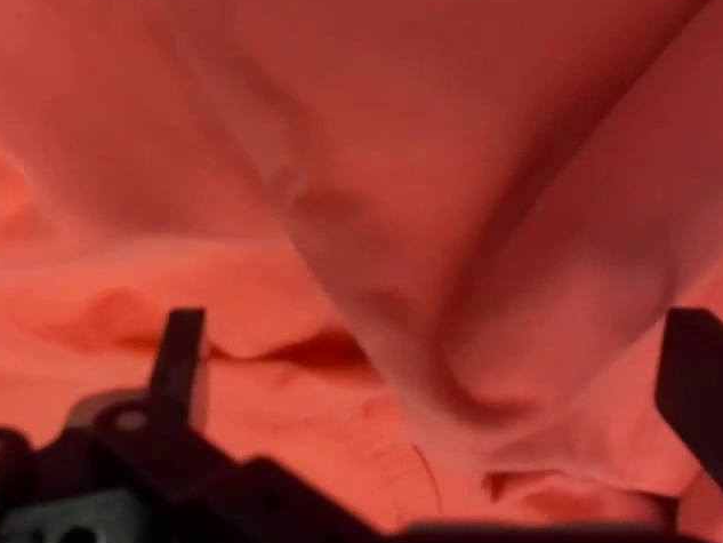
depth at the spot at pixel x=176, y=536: 9.6 centimetres
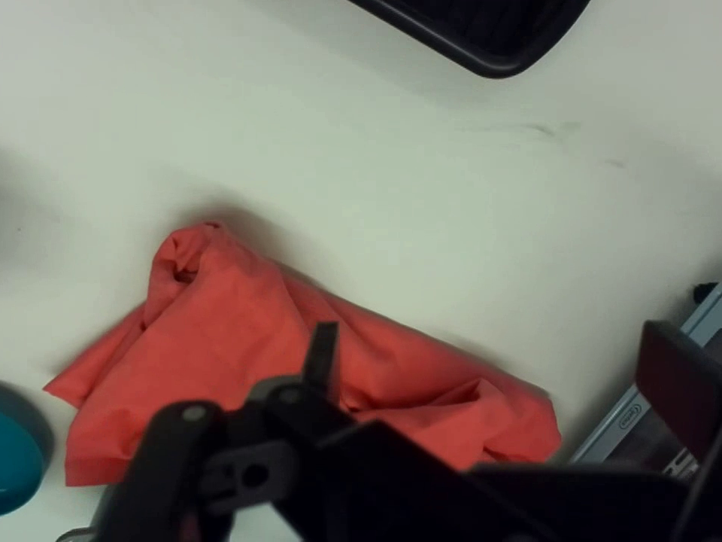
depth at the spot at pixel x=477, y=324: 46.1 centimetres
